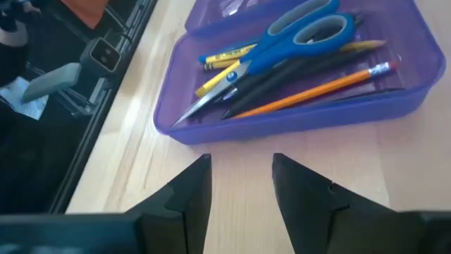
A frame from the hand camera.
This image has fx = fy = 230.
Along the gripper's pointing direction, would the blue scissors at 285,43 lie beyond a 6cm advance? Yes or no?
yes
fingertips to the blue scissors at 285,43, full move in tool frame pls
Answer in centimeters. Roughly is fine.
right: 4, up: 5, forward: 11
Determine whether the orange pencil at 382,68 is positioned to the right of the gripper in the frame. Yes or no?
yes
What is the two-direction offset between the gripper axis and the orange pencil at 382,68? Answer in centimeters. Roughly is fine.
right: 11, up: 4
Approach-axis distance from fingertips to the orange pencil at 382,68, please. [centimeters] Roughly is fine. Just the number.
8
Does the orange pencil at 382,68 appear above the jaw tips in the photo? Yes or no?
yes
